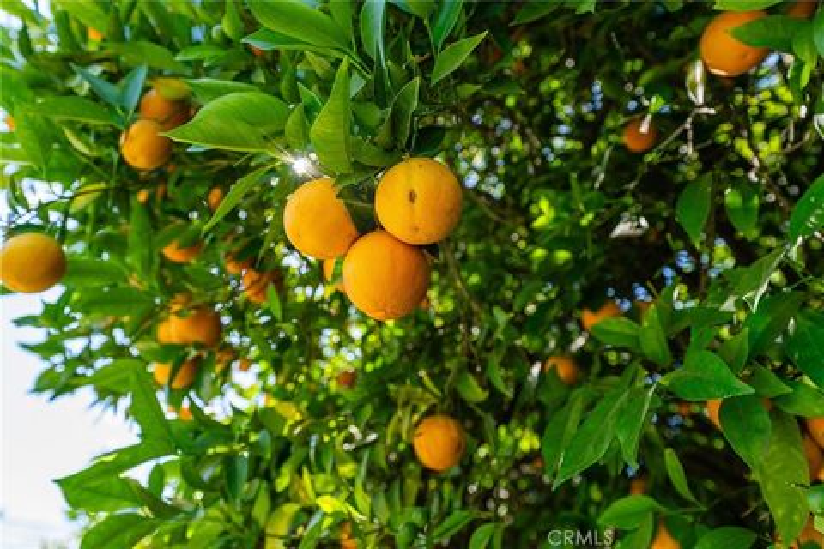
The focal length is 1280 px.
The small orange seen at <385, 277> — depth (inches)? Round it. 39 inches
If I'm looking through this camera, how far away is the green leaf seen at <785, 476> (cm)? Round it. 104 centimeters
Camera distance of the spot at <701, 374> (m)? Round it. 1.00 meters
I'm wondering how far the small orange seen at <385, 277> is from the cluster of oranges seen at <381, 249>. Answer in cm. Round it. 2 centimeters
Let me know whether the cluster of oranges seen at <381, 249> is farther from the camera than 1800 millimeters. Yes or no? No
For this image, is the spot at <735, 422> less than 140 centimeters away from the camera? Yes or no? Yes
